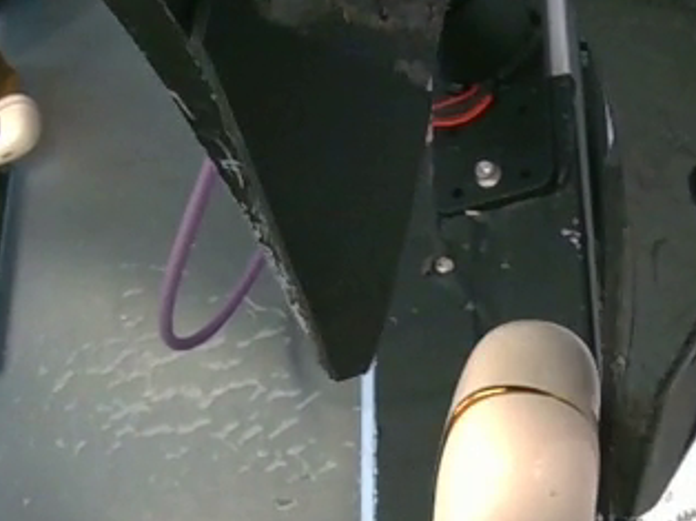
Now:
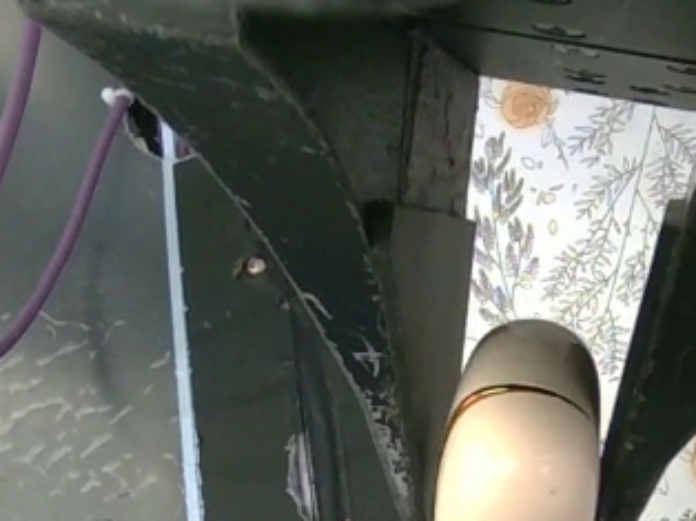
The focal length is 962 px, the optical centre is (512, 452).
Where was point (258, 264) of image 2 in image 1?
[446, 263]
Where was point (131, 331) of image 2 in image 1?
hidden
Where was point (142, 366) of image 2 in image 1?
hidden
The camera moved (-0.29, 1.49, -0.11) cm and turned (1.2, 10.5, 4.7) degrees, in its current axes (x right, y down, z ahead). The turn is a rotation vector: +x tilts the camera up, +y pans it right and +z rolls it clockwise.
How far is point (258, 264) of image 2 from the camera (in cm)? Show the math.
In image 1: (446, 263)
Lens distortion: small
Corrected for the turn = (446, 263) rotated by (-1.2, -10.5, -4.7) degrees = (250, 292)
Shift in y = 292 − 264 = 28 px
Pixels from centre = 292 − 452 = -160 px
Depth = (focal length × move down − pixels from centre × move ahead) ÷ shift = (962 × 1.49 − (-160) × (-0.11)) ÷ 28 = (1433.38 − 17.6) ÷ 28 = 1415.78 ÷ 28 = 50.6 cm
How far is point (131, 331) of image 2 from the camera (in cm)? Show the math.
In image 1: hidden, so can't triangulate
Estimated depth ≈ 51.6 cm
